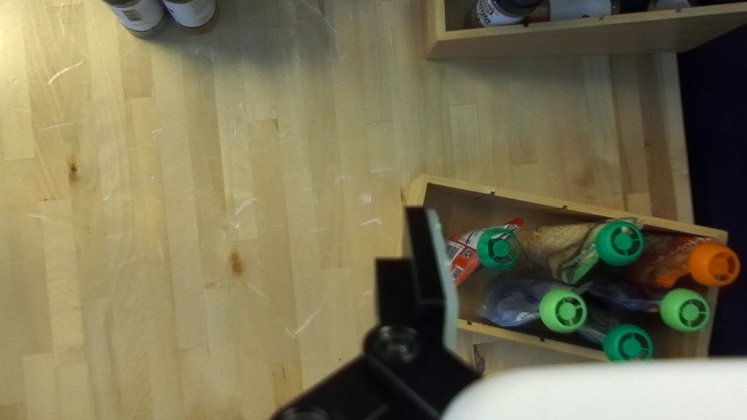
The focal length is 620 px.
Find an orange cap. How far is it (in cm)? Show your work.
Location: (714, 262)
Opposite edges: (688, 264), (739, 264)
Apparent span = 739 − 688 = 51 px
Real span ≈ 3.6 cm
Distance from the camera = focal length × real span / apparent span = 620 × 3.6 / 51 = 43.8 cm
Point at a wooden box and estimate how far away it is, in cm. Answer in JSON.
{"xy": [643, 27], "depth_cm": 53.8}
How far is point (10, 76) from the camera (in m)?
0.57
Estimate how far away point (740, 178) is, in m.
0.76
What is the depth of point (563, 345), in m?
0.57
